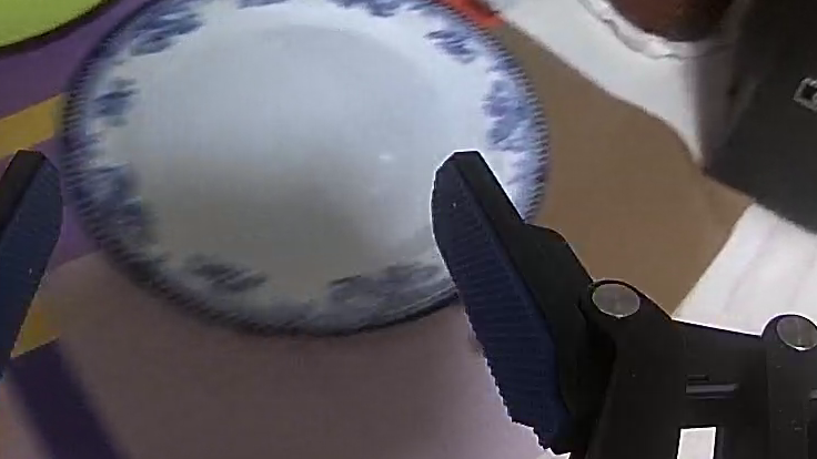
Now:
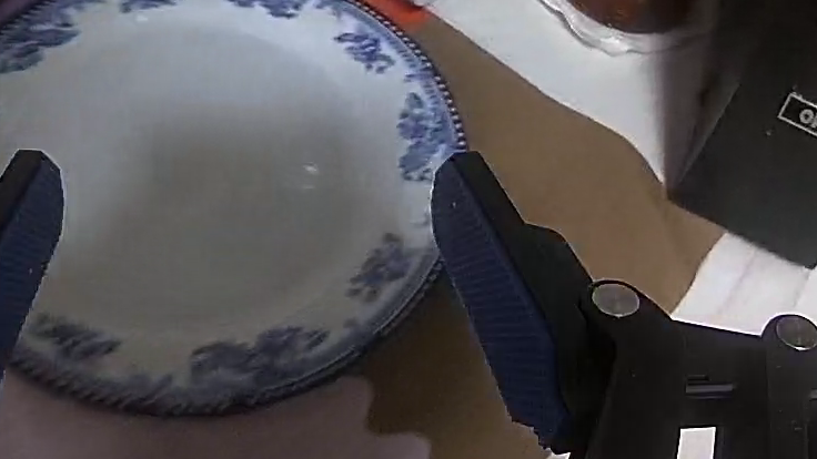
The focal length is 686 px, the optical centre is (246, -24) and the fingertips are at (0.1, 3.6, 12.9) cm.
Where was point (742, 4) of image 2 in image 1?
[761, 19]
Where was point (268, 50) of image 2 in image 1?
[368, 44]
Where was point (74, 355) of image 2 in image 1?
[227, 287]
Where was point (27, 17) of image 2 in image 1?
[154, 8]
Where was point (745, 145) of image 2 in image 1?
[767, 126]
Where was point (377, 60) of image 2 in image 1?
[464, 53]
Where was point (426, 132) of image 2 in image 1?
[508, 111]
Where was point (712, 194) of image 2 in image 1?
[740, 169]
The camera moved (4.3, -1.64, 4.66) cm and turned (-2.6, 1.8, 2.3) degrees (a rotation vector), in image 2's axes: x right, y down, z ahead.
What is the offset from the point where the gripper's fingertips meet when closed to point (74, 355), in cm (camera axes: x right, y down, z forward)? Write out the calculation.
Same point in image 1: (227, 287)
Lens distortion: too large to triangulate
Depth by eye ≈ 18.7 cm
Right of the camera ≈ -5.4 cm
Down from the camera ≈ 11.9 cm
From the fingertips = (right, down, depth) − fingertips = (-5.4, 11.9, 18.7) − (0.1, 3.6, 12.9) = (-5.5, 8.3, 5.8) cm
Between the fingers? no
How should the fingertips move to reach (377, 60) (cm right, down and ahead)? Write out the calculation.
Same point in image 1: (464, 53)
Lens distortion: too large to triangulate
Depth by eye ≈ 28.4 cm
Right of the camera = (x − centre x) × depth ÷ focal length = (377 − 246) × 28.4 ÷ 686 = 5.4 cm
Down from the camera = (y − centre y) × depth ÷ focal length = (60 − (-24)) × 28.4 ÷ 686 = 3.5 cm
From the fingertips = (right, down, depth) − fingertips = (5.4, 3.5, 28.4) − (0.1, 3.6, 12.9) = (5.3, -0.1, 15.5) cm
Between the fingers? no
